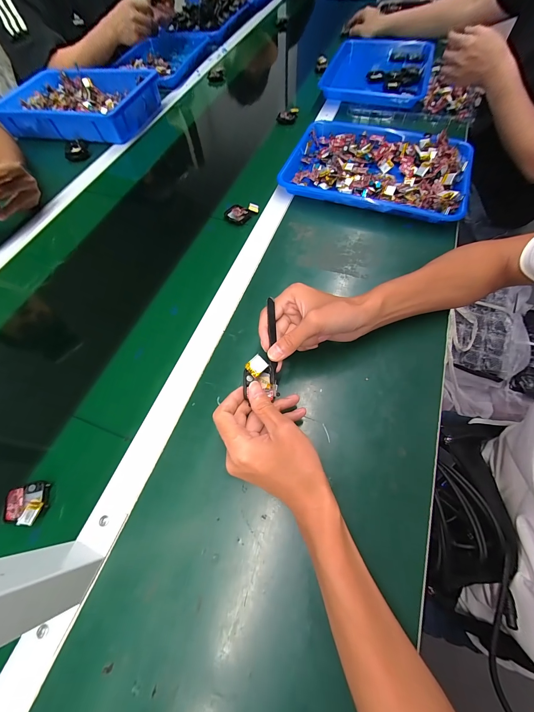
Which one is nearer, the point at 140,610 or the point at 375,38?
the point at 140,610

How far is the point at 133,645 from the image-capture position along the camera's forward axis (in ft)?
0.808

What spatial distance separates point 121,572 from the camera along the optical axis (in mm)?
270

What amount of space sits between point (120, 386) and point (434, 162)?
0.663m

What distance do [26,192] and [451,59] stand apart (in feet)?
2.951

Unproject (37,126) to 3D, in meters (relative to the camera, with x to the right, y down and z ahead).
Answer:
(-0.564, -0.563, 0.659)

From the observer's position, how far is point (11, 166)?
1.570 ft

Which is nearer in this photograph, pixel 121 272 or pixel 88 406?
pixel 88 406

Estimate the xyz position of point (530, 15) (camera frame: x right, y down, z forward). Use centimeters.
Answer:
(56.2, -72.5, 57.2)

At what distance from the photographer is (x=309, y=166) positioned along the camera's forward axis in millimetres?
546

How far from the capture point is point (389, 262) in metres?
0.434

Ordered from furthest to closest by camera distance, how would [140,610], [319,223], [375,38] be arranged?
1. [375,38]
2. [319,223]
3. [140,610]

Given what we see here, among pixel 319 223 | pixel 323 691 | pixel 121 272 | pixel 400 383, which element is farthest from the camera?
pixel 121 272

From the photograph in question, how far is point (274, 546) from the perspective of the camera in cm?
27.2

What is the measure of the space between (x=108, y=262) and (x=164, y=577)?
131.2cm

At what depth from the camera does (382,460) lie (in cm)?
30.4

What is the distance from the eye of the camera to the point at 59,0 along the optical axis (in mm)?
796

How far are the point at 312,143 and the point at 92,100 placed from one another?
655mm

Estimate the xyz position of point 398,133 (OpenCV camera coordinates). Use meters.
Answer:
(0.270, -0.458, 0.552)

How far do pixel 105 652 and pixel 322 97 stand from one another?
1.020 m

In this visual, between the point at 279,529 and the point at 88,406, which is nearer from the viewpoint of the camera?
the point at 279,529

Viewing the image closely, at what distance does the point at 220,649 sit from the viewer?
0.792ft
